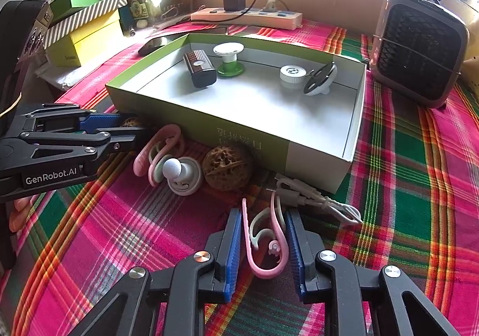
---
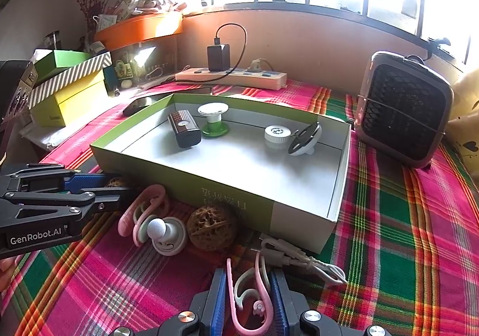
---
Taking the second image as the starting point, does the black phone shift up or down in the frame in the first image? Up.
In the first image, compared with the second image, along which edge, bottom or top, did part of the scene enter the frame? Bottom.
